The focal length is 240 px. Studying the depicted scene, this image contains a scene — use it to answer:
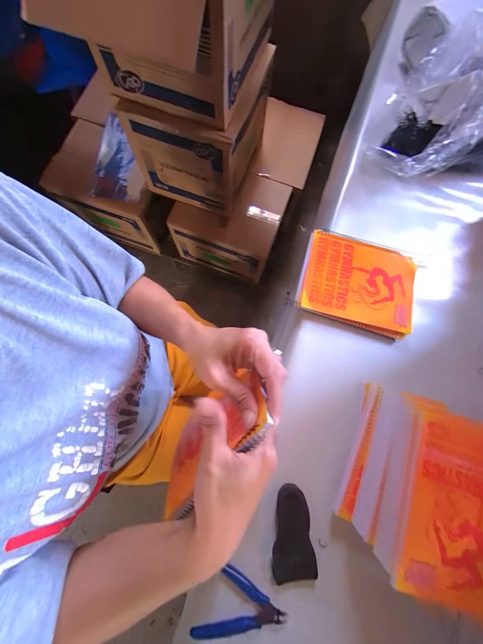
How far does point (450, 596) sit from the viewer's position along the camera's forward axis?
26.1cm

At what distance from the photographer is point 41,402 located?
19.0 centimetres

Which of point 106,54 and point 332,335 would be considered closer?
point 332,335

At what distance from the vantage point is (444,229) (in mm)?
461

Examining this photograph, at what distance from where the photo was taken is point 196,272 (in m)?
1.190

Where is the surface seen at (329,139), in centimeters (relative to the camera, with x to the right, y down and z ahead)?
(53.6, -110.6, 142.7)

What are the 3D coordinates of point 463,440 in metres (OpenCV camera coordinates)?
(0.281, 0.150, 0.298)

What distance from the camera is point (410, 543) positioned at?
274mm

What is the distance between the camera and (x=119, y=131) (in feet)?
2.994

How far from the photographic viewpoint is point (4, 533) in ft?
0.533

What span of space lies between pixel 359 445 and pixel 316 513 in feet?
0.370

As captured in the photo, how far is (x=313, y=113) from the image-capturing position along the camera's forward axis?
1004mm

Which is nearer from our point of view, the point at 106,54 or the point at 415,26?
the point at 415,26

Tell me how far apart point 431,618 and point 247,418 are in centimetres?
42.5

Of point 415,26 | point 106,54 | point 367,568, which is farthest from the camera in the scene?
point 106,54

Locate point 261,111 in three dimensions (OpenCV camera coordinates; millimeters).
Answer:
(67, -691, 774)

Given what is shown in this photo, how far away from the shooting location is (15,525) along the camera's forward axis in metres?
0.168

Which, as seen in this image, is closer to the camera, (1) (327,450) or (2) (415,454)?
(2) (415,454)

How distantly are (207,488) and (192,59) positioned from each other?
2.466 feet

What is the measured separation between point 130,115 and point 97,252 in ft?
1.997

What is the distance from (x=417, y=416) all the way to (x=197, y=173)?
2.673 ft

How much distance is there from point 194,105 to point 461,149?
22.87 inches

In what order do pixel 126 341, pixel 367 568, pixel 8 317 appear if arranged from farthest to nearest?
pixel 367 568 → pixel 126 341 → pixel 8 317
